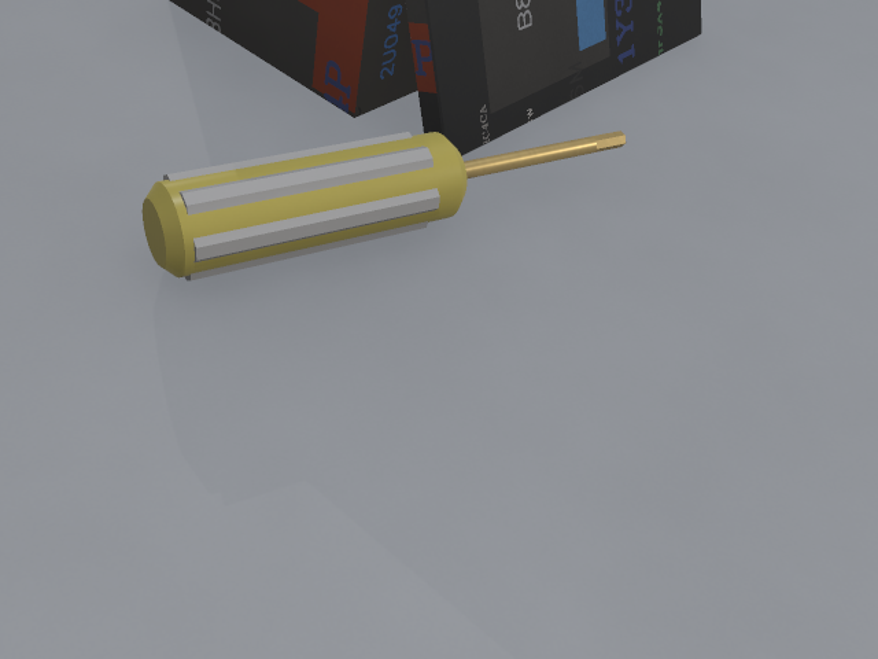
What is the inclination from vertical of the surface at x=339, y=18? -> Approximately 0 degrees.
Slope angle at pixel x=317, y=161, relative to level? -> Approximately 9 degrees.
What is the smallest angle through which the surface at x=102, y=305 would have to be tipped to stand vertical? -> Approximately 90 degrees.
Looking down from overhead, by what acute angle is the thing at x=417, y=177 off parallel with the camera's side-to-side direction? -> Approximately 30 degrees.
